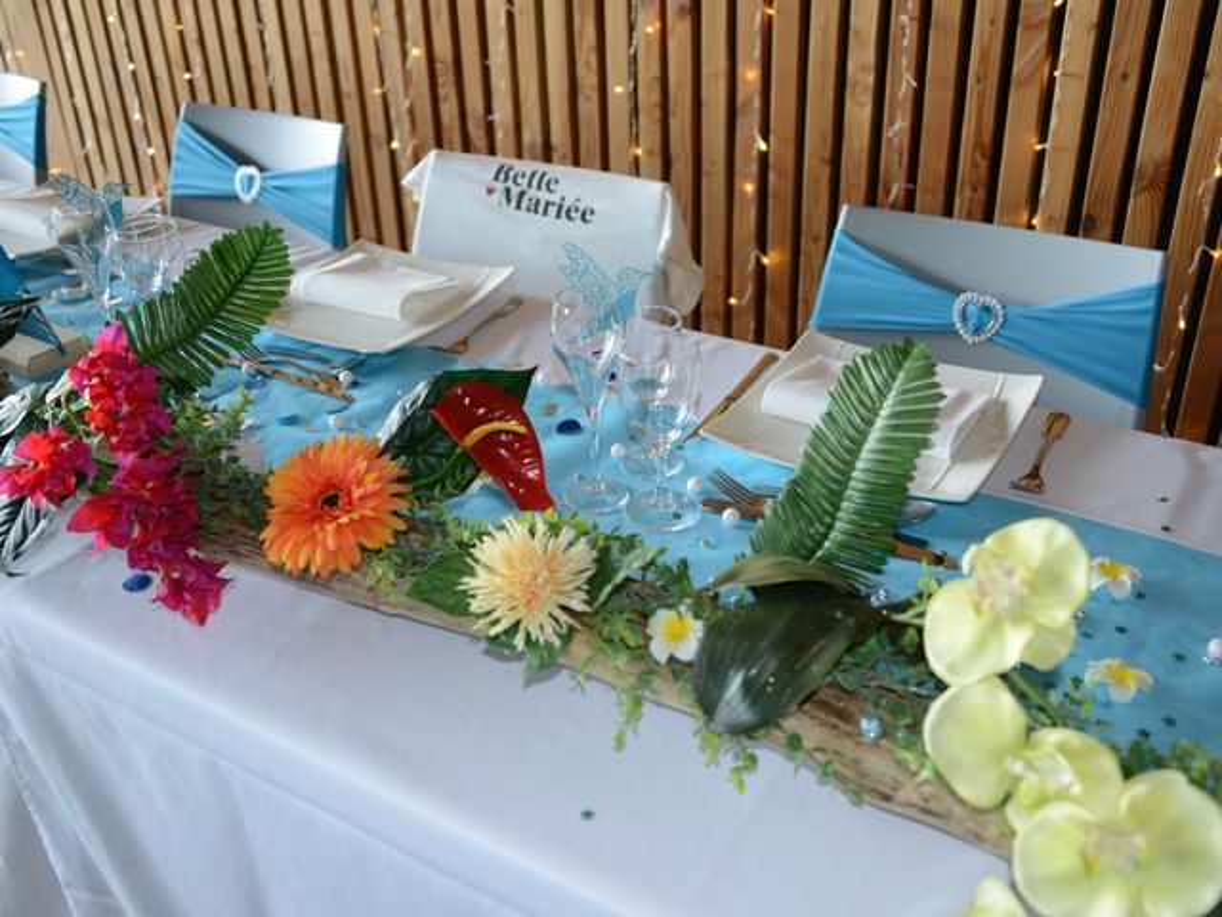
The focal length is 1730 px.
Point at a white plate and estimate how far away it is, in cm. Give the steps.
Position in the image: (930, 469)
Edges: (716, 419), (1014, 430)
Apparent size = sqrt((1014 - 716)^2 + (430 - 419)^2) = 298 px
Real size ≈ 28.0 cm
Depth = focal length * real size / apparent size = 1730 * 28.0 / 298 = 162.6 cm
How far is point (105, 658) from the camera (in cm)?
143.8
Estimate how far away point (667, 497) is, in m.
1.558
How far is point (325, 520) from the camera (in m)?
1.387
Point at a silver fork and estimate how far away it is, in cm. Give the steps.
Position in the image: (774, 491)
Edges: (713, 484), (932, 514)
Apparent size = sqrt((932 - 713)^2 + (514 - 484)^2) = 221 px
Real size ≈ 20.1 cm
Depth = focal length * real size / apparent size = 1730 * 20.1 / 221 = 157.3 cm
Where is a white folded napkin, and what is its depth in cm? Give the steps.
Position in the image: (818, 388)
Edges: (768, 386), (978, 421)
Apparent size = sqrt((978 - 768)^2 + (421 - 386)^2) = 213 px
Real size ≈ 20.2 cm
Depth = focal length * real size / apparent size = 1730 * 20.2 / 213 = 164.1 cm
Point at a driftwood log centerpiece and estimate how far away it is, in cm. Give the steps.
Position in the image: (808, 719)
Edges: (212, 541), (1009, 839)
Apparent size = sqrt((1009 - 212)^2 + (839 - 541)^2) = 851 px
Real size ≈ 60.6 cm
Depth = focal length * real size / apparent size = 1730 * 60.6 / 851 = 123.2 cm
